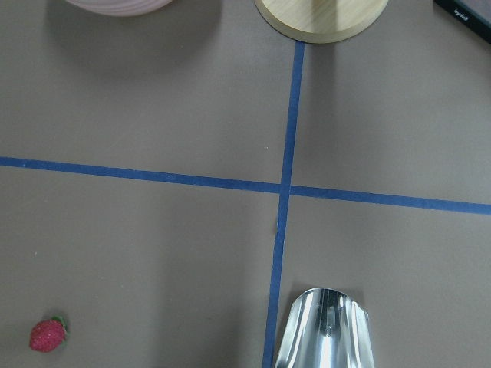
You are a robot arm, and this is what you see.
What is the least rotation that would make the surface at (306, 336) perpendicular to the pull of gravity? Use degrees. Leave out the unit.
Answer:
12
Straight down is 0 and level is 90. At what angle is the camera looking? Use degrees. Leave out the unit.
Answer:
7
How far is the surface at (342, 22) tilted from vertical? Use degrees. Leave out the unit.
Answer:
89
